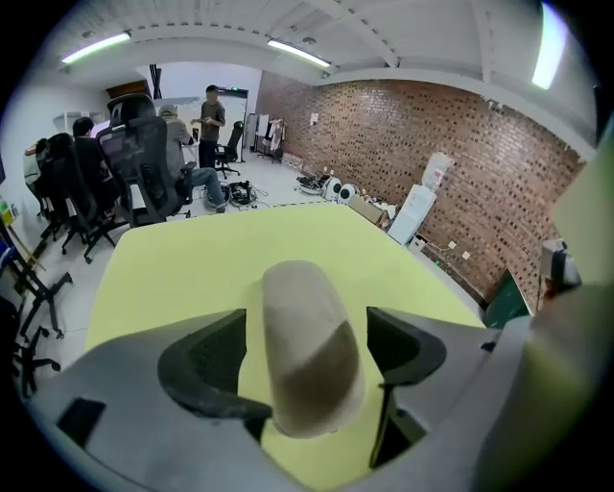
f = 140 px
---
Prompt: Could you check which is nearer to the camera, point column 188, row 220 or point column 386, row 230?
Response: point column 188, row 220

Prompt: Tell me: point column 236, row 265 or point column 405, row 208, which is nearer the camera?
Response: point column 236, row 265

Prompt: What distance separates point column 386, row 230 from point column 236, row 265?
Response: 2.33 m

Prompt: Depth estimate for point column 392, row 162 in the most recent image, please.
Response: 1.99 m

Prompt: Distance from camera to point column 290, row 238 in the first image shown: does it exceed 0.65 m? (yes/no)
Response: no

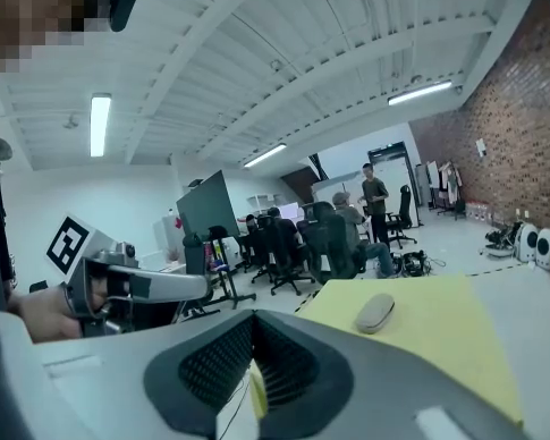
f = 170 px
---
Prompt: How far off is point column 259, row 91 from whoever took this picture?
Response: 2.16 m

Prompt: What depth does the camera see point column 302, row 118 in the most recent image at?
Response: 3.28 m

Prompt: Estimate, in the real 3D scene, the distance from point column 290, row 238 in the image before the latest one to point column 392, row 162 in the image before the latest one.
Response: 2.56 m

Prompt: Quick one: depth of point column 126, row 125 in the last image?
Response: 1.75 m

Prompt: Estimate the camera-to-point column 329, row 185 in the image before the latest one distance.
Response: 2.45 m

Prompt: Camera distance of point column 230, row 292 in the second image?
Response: 2.60 m

